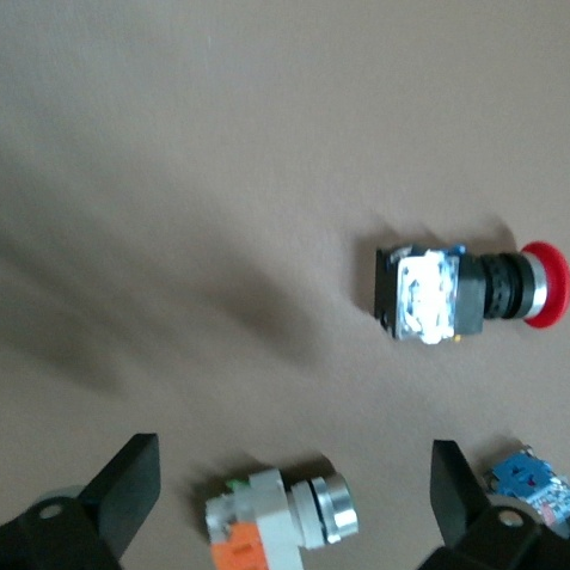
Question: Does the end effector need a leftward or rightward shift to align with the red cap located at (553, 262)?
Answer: right

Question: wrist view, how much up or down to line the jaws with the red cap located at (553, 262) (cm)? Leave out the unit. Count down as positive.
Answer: -7.2

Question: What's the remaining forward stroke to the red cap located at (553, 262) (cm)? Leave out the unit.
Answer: 3.4

